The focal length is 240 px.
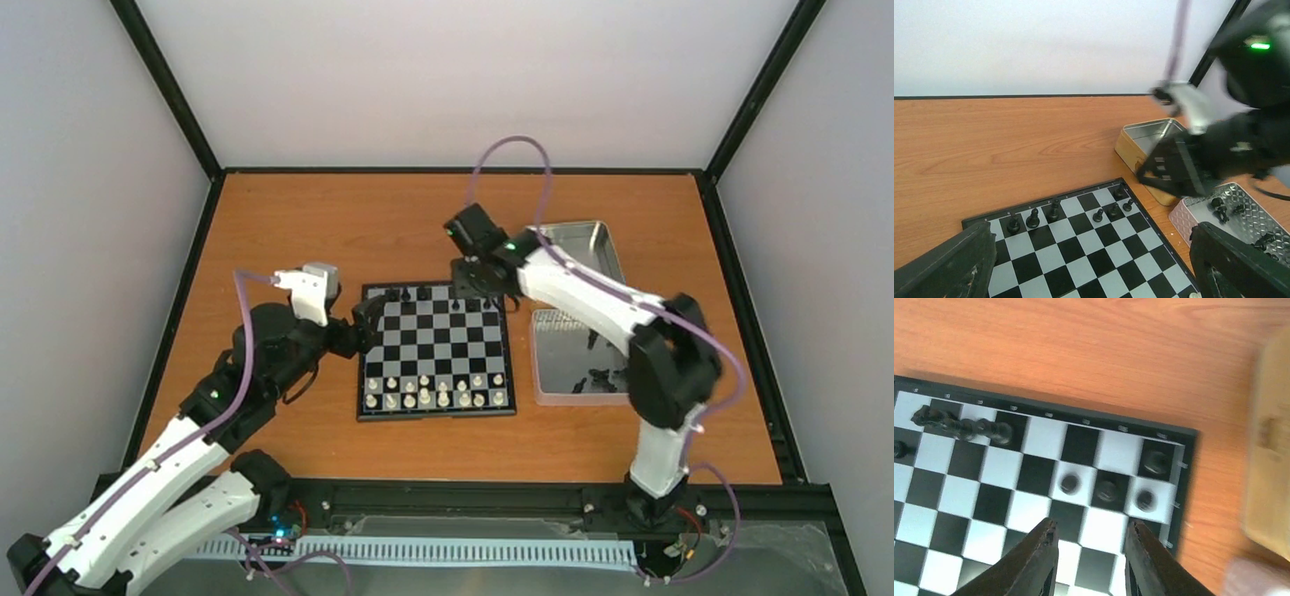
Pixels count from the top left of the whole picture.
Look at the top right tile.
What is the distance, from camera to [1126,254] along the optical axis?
353 mm

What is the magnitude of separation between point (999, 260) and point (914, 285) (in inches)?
10.83

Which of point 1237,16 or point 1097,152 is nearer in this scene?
point 1097,152

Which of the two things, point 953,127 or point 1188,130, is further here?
point 953,127

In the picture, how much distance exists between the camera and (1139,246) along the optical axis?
369 mm

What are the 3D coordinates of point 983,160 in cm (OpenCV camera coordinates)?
(-19.0, 1.9, 43.1)

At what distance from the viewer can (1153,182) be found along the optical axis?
0.276 metres

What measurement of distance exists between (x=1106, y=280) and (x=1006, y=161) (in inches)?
10.31

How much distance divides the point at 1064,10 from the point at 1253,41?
0.481 meters

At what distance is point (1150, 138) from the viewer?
2.009 feet

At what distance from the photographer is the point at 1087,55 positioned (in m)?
0.647

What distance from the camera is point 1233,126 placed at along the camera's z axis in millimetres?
207

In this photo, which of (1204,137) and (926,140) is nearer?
(1204,137)

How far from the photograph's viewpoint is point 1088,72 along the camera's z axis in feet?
2.251

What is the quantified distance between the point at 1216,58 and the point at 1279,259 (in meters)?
0.440

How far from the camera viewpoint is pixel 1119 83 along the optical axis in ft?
2.510

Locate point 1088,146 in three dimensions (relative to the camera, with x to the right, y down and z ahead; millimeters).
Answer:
(-3, -8, 535)
